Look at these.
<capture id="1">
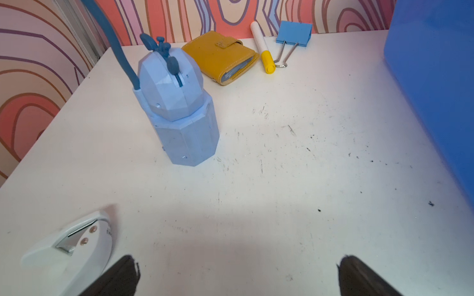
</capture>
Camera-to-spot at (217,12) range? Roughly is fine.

roughly 0.38 metres

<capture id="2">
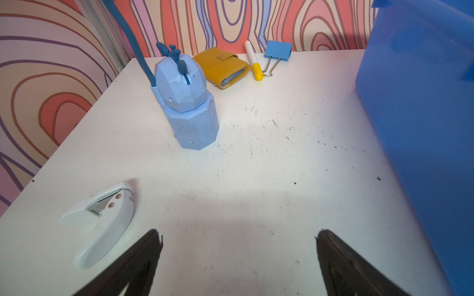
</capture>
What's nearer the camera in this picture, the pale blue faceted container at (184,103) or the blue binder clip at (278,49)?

the pale blue faceted container

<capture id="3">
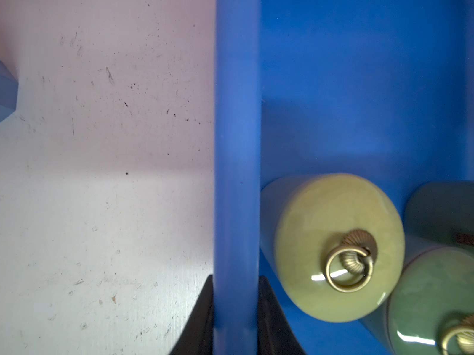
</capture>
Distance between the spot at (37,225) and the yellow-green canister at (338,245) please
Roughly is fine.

roughly 0.25 metres

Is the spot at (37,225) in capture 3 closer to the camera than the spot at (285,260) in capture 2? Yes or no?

no

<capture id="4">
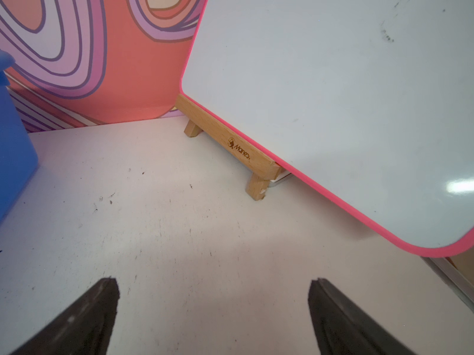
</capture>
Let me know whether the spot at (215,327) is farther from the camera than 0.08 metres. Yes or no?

yes

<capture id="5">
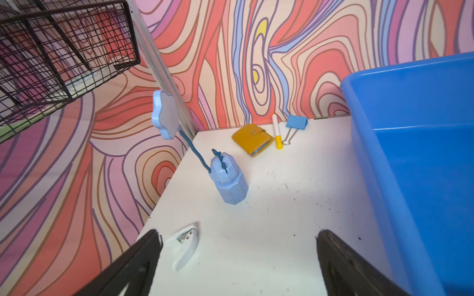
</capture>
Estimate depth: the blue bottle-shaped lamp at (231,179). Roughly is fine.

roughly 0.30 metres

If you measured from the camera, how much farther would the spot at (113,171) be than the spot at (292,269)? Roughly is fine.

roughly 0.13 metres

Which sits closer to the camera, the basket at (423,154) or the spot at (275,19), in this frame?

the basket at (423,154)

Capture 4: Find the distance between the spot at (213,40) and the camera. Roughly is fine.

roughly 0.27 metres

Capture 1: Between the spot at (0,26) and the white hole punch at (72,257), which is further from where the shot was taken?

the spot at (0,26)

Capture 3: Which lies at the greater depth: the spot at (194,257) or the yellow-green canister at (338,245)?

the spot at (194,257)

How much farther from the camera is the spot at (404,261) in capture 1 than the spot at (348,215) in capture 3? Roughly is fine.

0.04 metres

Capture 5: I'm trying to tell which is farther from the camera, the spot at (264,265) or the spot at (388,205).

the spot at (264,265)

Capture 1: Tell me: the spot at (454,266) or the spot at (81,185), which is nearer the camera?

the spot at (454,266)

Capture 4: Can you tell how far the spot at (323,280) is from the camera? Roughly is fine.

roughly 0.09 metres

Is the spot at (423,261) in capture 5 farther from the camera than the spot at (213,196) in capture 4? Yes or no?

no

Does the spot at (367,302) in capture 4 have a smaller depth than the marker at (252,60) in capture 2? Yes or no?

yes

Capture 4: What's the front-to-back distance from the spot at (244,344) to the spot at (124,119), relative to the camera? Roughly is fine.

roughly 0.23 metres

